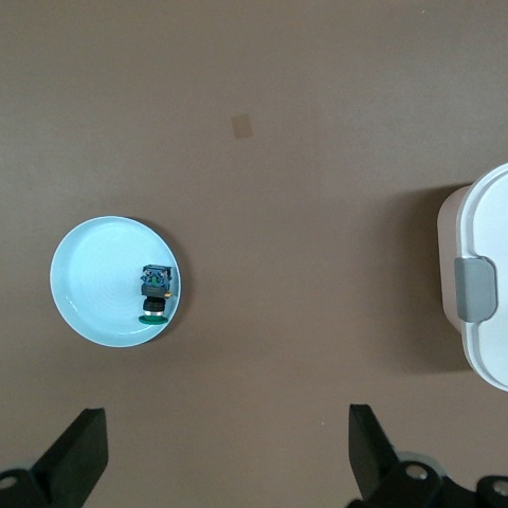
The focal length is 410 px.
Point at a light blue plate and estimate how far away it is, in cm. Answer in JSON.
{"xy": [101, 258], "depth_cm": 57.6}
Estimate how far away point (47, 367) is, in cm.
61.0
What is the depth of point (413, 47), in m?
0.514
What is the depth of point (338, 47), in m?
0.520
